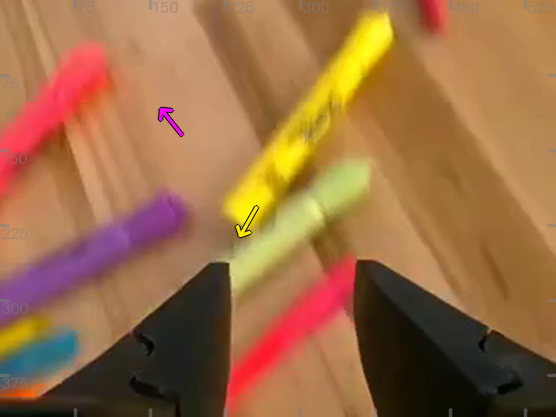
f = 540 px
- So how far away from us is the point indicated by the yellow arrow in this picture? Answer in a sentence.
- That's 24.6 centimeters.
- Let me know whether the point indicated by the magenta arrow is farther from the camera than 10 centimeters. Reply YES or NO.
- YES
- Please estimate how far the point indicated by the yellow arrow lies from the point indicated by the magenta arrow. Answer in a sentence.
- The distance is about 7.9 centimeters.
